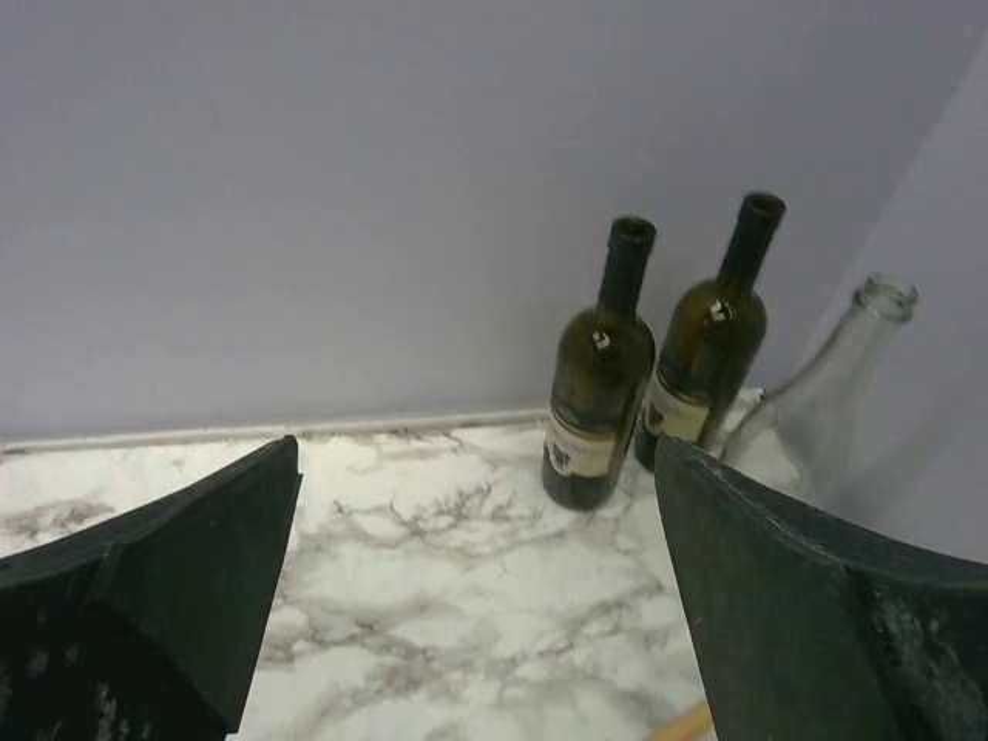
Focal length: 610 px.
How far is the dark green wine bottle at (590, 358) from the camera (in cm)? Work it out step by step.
Physical size ≈ 7.1 cm
Edges: (557, 349), (647, 376)
Apparent size = √((647 − 557)² + (376 − 349)²) = 94 px
Depth = focal length × physical size ÷ apparent size = 610 × 7.1 ÷ 94 = 46.1 cm
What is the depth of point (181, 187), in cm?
44.2
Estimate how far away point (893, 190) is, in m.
0.516
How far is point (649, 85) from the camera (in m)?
0.428
